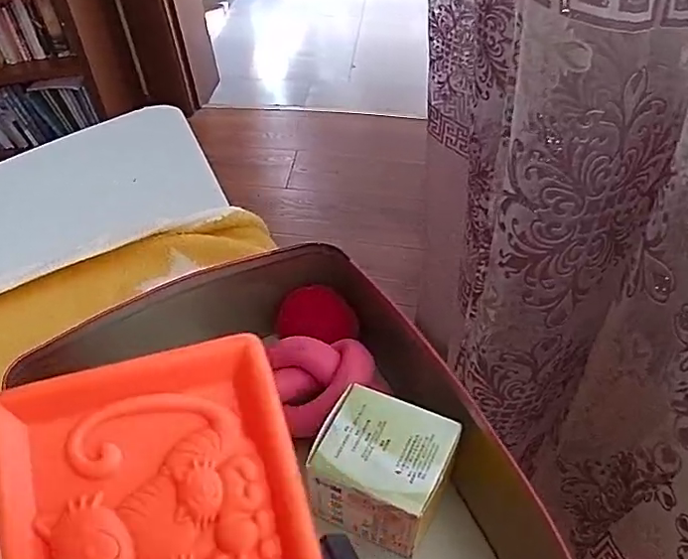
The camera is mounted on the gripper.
<question>Distance, the spot at <637, 238> to the spot at <681, 460>? In cm, please.</question>
<answer>11.4 centimetres.</answer>
<question>Tell me the distance between the camera and the spot at <128, 522>. In cm, please.</question>
<answer>8.9 centimetres.</answer>
<question>Looking at this photo, is the spot at <249, 2> or the spot at <278, 64> farther from where the picture was taken?</question>
<answer>The spot at <249, 2>.</answer>
<question>The spot at <361, 45> and the spot at <534, 517>: which is further from the camera?</question>
<answer>The spot at <361, 45>.</answer>
<question>Between the spot at <534, 517> and the spot at <128, 522>, what's the distance? In cm, please.</question>
<answer>16.2 centimetres.</answer>
<question>What is the Euclidean distance between the spot at <361, 45> and the spot at <278, 64>? In cm, please.</question>
<answer>33.3 centimetres.</answer>
